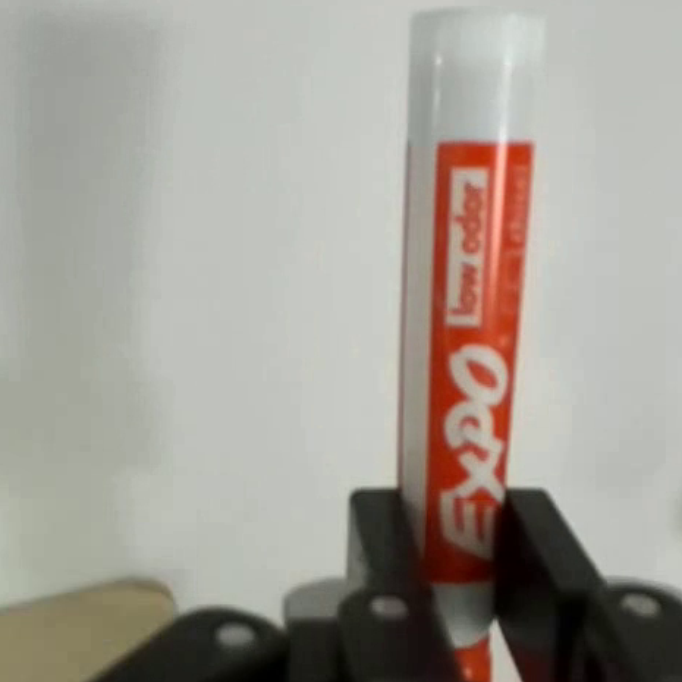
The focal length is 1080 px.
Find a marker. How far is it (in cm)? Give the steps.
Position in the image: (474, 46)
Edges: (400, 346), (514, 350)
Size in pixels = sqrt((514 - 400)^2 + (350 - 346)^2) = 114 px
Actual size ≈ 1.6 cm
Distance from the camera = focal length * actual size / size in pixels = 1080 * 1.6 / 114 = 15.2 cm
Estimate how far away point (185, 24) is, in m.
0.206
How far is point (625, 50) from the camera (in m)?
0.209
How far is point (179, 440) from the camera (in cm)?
23.8
